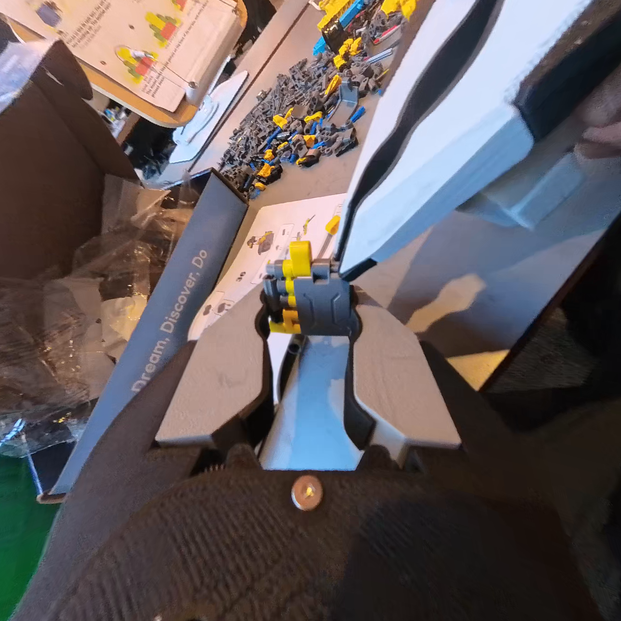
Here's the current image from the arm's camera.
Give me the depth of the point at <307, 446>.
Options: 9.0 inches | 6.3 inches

6.3 inches

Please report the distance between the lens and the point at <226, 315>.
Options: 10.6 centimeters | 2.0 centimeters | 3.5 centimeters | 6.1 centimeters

10.6 centimeters

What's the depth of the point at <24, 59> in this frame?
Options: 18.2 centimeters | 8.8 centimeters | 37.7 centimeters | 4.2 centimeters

18.2 centimeters

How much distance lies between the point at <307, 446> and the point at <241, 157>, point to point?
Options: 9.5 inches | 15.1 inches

15.1 inches

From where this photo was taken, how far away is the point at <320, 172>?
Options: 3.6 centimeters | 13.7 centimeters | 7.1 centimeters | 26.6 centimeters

26.6 centimeters

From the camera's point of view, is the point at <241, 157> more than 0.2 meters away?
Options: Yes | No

Yes

